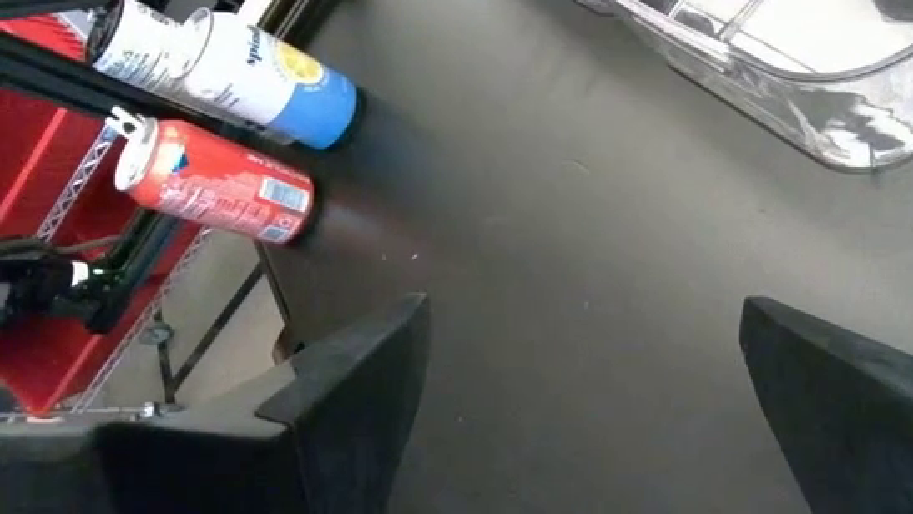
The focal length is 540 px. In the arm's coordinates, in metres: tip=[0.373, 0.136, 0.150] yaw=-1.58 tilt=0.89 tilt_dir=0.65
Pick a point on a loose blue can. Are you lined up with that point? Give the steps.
Loose blue can: at (226, 72)
Going straight down, the gripper lands at: (782, 351)
Offset right in the image ≈ -0.307 m
Offset up in the image ≈ 0.190 m
Image right, in the arm's axes = (cos(yaw), sin(yaw)) = (cos(-1.58), sin(-1.58)) = (-0.009, -1.000)
Image up, in the arm's axes = (-sin(yaw), cos(yaw)) = (1.000, -0.009)
Move = offset right · image right + offset up · image up = -0.307 · (-0.009, -1.000) + 0.190 · (1.000, -0.009) = (0.193, 0.305) m
Goal = tip + move = (0.373, 0.136) + (0.193, 0.305) = (0.566, 0.441) m
Length of the move = √(0.193² + 0.305²) = 0.361 m
Lined up (within 0.02 m)? 0.361 ≥ 0.02, so no
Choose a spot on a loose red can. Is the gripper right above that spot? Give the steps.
Loose red can: at (219, 189)
Going straight down, the gripper lands at: (782, 351)
Offset right in the image ≈ -0.339 m
Offset up in the image ≈ 0.119 m
Image right, in the arm's axes = (cos(yaw), sin(yaw)) = (cos(-1.58), sin(-1.58)) = (-0.009, -1.000)
Image up, in the arm's axes = (-sin(yaw), cos(yaw)) = (1.000, -0.009)
Move = offset right · image right + offset up · image up = -0.339 · (-0.009, -1.000) + 0.119 · (1.000, -0.009) = (0.122, 0.338) m
Goal = tip + move = (0.373, 0.136) + (0.122, 0.338) = (0.495, 0.474) m
Length of the move = √(0.122² + 0.338²) = 0.359 m
Lined up (within 0.02 m)? 0.359 ≥ 0.02, so no
